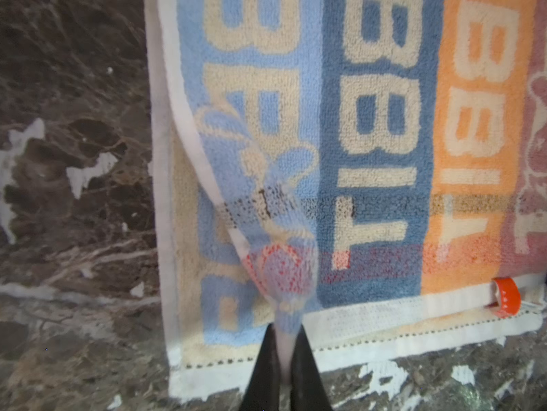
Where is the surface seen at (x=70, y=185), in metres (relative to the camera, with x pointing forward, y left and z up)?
(0.095, 0.080, 0.007)

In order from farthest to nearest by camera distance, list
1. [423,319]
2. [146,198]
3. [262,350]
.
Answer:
[423,319] > [146,198] > [262,350]

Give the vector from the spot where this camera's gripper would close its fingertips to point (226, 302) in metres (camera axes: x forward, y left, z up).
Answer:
(0.015, 0.025, 0.008)

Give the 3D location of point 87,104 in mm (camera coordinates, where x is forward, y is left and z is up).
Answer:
(93, 72, 37)

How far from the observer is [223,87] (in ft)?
0.31

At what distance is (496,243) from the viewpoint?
12.7 cm

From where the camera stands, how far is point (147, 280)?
0.349 feet

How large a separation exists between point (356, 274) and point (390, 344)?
6.0cm

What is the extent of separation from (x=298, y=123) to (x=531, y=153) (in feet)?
0.45

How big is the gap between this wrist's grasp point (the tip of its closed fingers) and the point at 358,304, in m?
0.05

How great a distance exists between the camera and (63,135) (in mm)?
92

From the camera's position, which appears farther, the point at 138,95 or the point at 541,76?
the point at 541,76

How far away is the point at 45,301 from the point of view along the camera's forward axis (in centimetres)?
9.9

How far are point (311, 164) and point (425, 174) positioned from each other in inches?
2.37

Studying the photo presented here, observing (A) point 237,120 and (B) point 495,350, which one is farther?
(B) point 495,350

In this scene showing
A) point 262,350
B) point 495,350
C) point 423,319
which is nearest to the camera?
point 262,350

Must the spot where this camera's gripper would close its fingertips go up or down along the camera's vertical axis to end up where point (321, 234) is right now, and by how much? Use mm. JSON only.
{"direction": "up", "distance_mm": 38}

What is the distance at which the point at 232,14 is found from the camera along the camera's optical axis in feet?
0.30

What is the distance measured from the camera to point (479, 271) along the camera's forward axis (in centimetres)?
12.9

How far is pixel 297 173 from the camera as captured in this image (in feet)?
0.33

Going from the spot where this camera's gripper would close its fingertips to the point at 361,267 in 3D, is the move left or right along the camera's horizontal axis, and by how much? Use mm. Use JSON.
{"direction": "right", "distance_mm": 41}

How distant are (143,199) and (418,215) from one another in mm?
130

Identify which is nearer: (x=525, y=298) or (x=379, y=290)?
(x=379, y=290)

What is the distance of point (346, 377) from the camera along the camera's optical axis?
0.450ft

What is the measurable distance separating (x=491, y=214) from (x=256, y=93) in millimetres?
141

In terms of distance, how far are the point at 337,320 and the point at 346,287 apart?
19mm

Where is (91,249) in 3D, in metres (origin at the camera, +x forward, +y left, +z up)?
(0.100, 0.076, -0.017)
